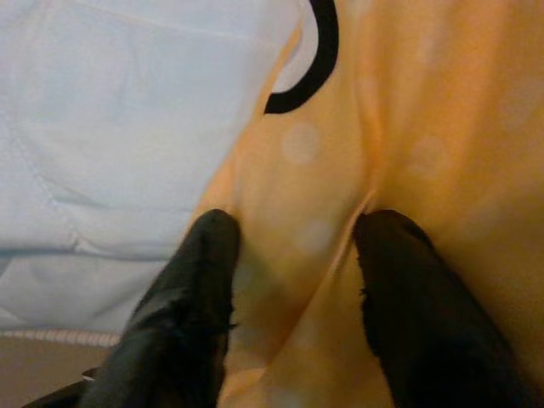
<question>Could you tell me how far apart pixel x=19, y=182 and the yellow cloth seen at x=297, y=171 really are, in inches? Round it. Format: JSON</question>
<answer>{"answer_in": 4}</answer>
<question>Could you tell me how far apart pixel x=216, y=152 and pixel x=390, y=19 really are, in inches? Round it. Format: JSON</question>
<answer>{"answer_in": 2}</answer>
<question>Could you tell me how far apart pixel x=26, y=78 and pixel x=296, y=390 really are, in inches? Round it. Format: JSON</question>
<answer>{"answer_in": 5}</answer>
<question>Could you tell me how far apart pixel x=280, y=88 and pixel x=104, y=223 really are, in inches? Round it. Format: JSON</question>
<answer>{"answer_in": 3}</answer>
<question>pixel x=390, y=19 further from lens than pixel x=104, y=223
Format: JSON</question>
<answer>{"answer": false}</answer>
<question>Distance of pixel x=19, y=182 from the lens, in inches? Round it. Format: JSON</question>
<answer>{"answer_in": 5}</answer>
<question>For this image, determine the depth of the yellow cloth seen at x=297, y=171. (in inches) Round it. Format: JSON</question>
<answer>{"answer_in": 4}</answer>
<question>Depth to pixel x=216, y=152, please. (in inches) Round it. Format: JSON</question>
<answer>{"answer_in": 4}</answer>
